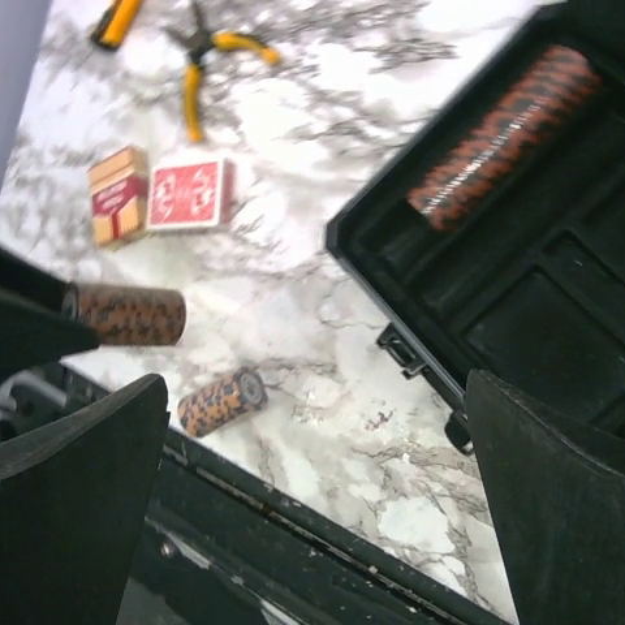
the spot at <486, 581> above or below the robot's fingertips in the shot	below
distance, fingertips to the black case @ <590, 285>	9.5 in
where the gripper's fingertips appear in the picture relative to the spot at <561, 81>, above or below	below
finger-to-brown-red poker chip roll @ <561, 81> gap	10.6 in
